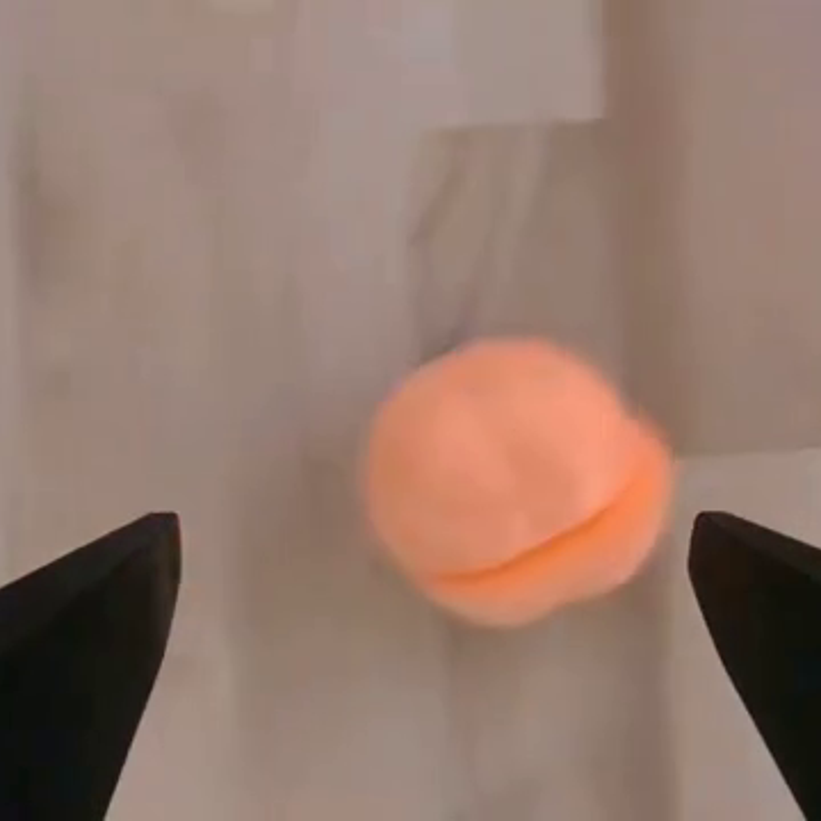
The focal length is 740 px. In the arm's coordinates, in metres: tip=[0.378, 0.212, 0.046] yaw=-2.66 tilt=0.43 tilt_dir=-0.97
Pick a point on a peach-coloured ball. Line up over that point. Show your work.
Peach-coloured ball: pixel (514, 482)
Where the gripper would land: (442, 521)
Offset right in the image ≈ 0.014 m
Offset up in the image ≈ 0.008 m
Image right, in the arm's axes = (cos(yaw), sin(yaw)) = (cos(-2.66), sin(-2.66)) = (-0.886, -0.463)
Image up, in the arm's axes = (-sin(yaw), cos(yaw)) = (0.463, -0.886)
Move = offset right × image right + offset up × image up = 0.014 × (-0.886, -0.463) + 0.008 × (0.463, -0.886) = (-0.009, -0.014) m
Target = tip + move = (0.378, 0.212) + (-0.009, -0.014) = (0.369, 0.198) m
Distance to move = √((-0.009)² + (-0.014)²) = 0.017 m
Lined up to begin with (within 0.02 m)? 0.017 < 0.02, so yes
